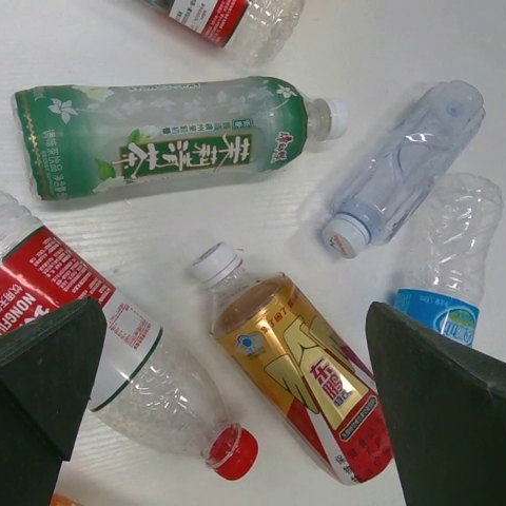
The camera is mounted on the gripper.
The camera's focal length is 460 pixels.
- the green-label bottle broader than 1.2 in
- Yes.
